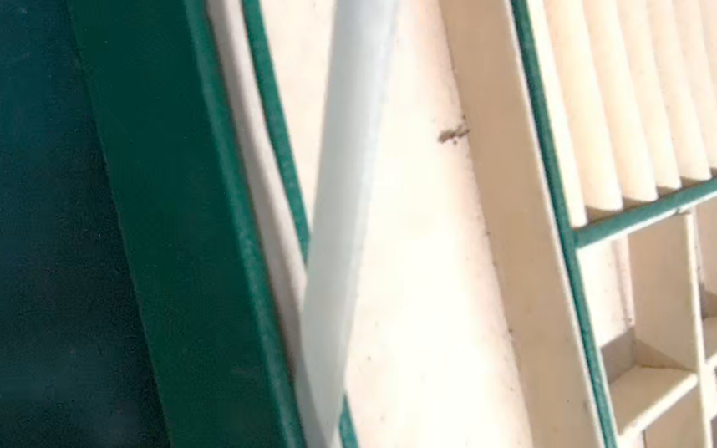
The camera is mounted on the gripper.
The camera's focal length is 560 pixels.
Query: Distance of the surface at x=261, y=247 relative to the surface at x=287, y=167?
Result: 1.1 cm.
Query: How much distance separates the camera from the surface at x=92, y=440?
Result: 11.5 cm.
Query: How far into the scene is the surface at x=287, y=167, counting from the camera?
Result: 7.7 cm.
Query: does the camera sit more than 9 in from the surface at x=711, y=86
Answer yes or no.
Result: No.
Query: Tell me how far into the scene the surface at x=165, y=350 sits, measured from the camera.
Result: 10.6 cm.
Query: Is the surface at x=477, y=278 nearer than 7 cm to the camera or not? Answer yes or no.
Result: No.
